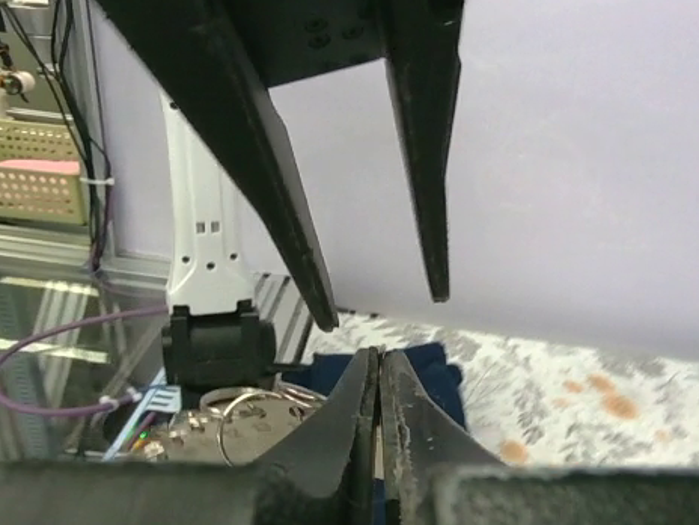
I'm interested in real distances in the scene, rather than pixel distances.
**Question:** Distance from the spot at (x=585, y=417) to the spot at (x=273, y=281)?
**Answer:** I'd say 43.0 cm.

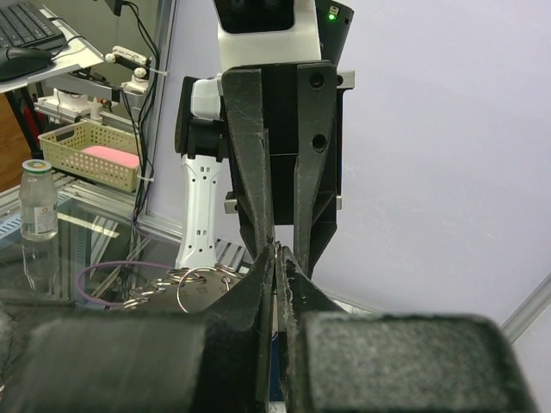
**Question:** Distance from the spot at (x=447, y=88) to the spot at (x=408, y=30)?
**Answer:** I'd say 13.7 cm.

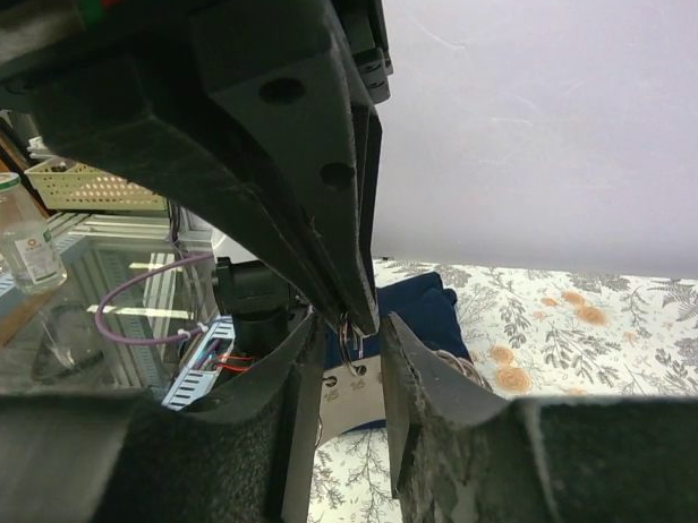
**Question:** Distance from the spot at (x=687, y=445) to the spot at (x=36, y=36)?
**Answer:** I'd say 9.6 cm.

